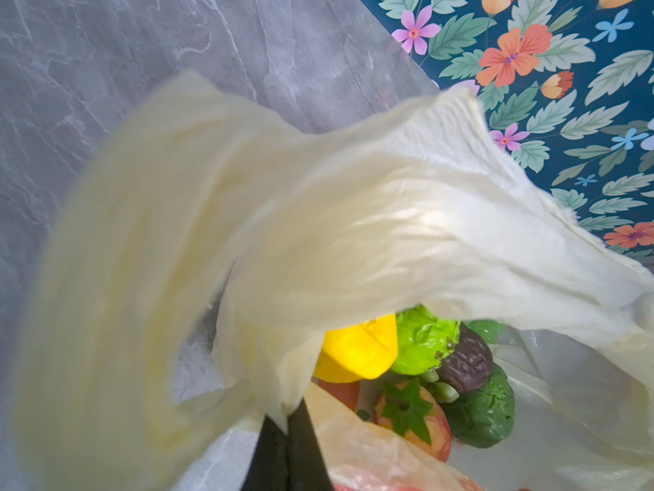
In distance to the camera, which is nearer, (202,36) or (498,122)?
(202,36)

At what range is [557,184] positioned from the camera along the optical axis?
1.944 feet

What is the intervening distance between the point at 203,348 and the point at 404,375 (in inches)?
5.84

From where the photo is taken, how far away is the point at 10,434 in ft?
0.336

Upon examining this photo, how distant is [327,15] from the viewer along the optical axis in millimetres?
314

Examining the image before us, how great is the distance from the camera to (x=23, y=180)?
123 millimetres

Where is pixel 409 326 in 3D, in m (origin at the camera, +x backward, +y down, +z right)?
(-0.185, 0.049, 0.052)

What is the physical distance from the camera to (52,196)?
12.9 cm

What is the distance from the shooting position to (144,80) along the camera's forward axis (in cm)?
17.2

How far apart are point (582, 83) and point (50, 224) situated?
2.063 ft

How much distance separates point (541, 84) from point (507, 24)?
0.106m

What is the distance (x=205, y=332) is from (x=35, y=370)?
79 millimetres

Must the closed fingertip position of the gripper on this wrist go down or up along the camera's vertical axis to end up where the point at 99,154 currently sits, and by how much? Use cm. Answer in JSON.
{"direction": "up", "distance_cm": 10.2}

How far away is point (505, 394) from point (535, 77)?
0.421 m

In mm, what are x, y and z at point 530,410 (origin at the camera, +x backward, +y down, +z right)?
(-285, 145, 189)

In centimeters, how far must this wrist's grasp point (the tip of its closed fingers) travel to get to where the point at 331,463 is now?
2.7

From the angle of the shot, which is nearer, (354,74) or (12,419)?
(12,419)

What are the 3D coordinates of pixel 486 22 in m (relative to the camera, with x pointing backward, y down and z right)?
(-0.399, -0.276, 0.207)

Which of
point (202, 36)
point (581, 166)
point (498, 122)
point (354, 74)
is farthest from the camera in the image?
point (581, 166)

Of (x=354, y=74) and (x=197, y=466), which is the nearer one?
(x=197, y=466)

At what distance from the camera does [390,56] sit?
374 mm

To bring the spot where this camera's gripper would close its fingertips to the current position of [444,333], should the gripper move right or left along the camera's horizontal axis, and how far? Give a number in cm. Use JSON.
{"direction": "right", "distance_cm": 9.0}

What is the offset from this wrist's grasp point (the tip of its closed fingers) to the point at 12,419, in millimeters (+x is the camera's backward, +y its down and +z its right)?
(-11, 21, -127)

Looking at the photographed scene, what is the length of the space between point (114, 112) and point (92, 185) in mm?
49

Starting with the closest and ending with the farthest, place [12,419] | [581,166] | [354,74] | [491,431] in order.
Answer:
[12,419]
[491,431]
[354,74]
[581,166]

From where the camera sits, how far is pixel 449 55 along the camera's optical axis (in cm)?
43.7

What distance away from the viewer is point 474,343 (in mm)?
243
